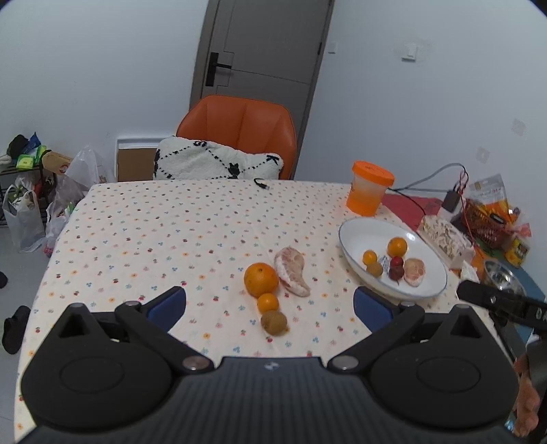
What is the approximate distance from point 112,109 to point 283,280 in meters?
1.668

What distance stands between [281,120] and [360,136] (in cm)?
64.3

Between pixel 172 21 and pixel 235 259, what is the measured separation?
65.13 inches

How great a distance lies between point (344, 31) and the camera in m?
1.315

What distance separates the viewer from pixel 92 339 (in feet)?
0.197

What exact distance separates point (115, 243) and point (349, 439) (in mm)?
385

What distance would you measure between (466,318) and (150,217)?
0.438 metres

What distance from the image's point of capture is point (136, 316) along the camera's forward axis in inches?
3.24

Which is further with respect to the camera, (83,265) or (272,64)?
(272,64)

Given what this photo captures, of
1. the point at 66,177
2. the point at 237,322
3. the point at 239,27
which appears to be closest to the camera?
the point at 237,322

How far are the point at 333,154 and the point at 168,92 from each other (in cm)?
118.2

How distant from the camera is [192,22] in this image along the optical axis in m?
1.168

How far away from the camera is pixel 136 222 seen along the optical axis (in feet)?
1.254

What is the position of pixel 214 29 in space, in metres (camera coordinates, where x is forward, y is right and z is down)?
(1.241, -0.366, -1.282)

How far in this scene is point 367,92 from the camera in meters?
1.256

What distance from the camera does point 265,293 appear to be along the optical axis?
29.5 cm

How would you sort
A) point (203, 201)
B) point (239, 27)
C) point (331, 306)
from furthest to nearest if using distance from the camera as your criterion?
point (239, 27), point (203, 201), point (331, 306)

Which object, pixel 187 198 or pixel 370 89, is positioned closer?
pixel 187 198

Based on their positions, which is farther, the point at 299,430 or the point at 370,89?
the point at 370,89

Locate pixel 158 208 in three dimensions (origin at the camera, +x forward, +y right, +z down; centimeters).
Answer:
(43.1, -20.6, -3.6)

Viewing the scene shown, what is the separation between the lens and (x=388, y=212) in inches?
23.89

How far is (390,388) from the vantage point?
4.7 centimetres

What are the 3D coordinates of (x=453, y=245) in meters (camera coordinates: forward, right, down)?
(0.432, 0.383, 0.037)
